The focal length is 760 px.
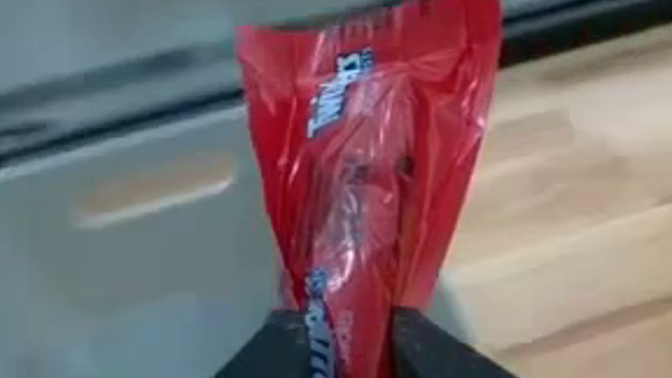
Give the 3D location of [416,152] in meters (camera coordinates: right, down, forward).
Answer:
(0.012, -0.006, 0.120)

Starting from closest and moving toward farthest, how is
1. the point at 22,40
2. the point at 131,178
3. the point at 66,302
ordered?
the point at 131,178, the point at 66,302, the point at 22,40

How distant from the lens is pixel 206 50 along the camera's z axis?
165.8 cm

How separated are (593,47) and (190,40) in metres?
1.409

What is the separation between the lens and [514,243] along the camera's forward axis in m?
0.305

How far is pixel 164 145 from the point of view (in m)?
0.241

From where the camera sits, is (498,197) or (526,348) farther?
(498,197)

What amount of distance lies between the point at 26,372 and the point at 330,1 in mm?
1584

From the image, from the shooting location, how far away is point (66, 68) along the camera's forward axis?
5.394 feet

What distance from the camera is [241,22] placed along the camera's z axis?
172.2 cm

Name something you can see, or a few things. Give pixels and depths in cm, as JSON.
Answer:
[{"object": "flat red packet", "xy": [376, 110], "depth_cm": 12.4}, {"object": "pale grey bin", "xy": [61, 271], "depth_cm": 25.8}, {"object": "narrowed stretch", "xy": [337, 309], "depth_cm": 10.2}]

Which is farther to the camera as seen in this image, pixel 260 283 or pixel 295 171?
pixel 260 283

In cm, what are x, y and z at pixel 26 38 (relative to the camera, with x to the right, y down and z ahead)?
(-72.3, -35.2, 172.2)

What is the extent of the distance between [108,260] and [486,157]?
0.167 m

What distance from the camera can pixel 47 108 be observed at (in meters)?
1.559

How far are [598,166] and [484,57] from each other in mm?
215

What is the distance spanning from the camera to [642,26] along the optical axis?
0.382m

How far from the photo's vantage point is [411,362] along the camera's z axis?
0.088 m
